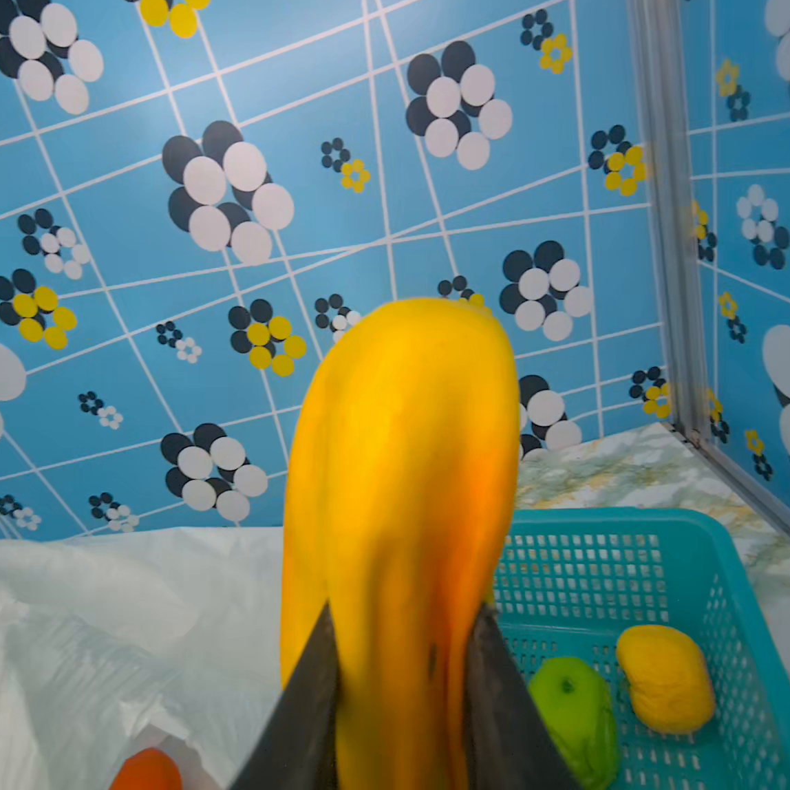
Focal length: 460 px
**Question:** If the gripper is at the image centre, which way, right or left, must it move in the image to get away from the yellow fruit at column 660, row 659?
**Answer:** Left

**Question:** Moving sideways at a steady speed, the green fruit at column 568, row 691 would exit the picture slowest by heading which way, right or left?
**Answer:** Left

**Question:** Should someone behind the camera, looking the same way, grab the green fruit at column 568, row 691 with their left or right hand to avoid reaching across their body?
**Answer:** Right

